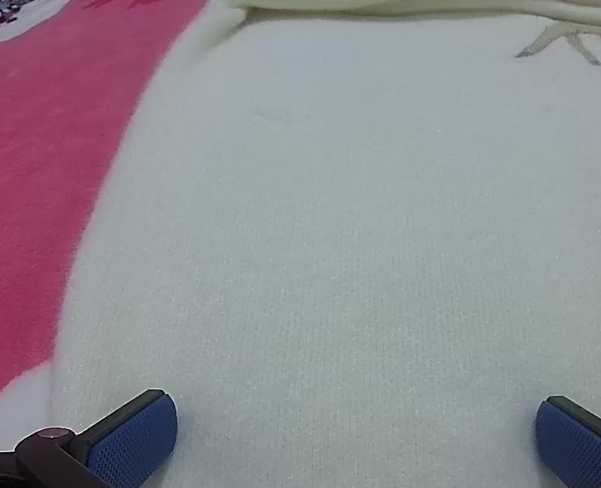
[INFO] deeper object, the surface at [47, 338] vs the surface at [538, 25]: the surface at [538, 25]
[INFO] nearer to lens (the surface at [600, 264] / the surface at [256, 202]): the surface at [600, 264]
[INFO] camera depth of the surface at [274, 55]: 11.3 inches
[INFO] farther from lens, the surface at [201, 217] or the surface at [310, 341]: the surface at [201, 217]
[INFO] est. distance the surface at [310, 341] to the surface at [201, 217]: 2.6 inches
